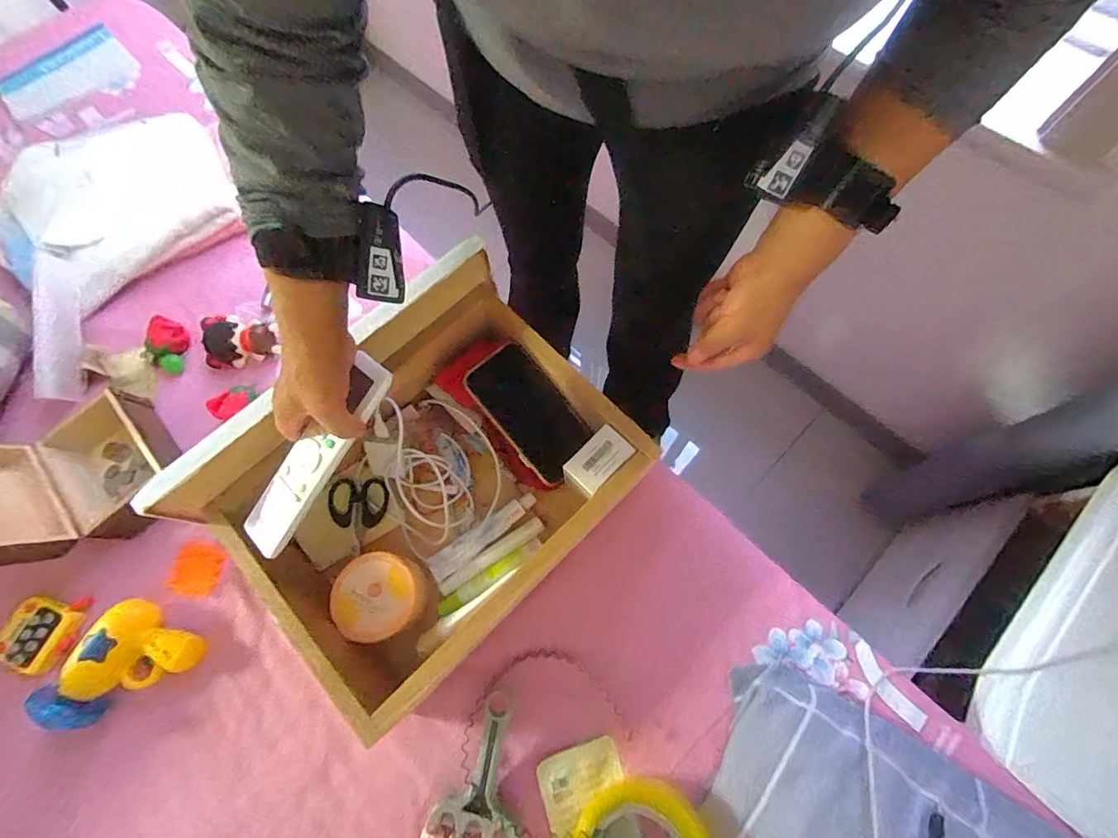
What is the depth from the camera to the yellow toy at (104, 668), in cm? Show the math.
Edges: (31, 721), (192, 632)
True size across the line of sight ≈ 18.7 cm
Apparent size = sqrt((192 - 31)^2 + (721 - 632)^2) = 184 px
Focal length ≈ 470 px
Depth = focal length * true size / apparent size = 470 * 18.7 / 184 = 47.8 cm
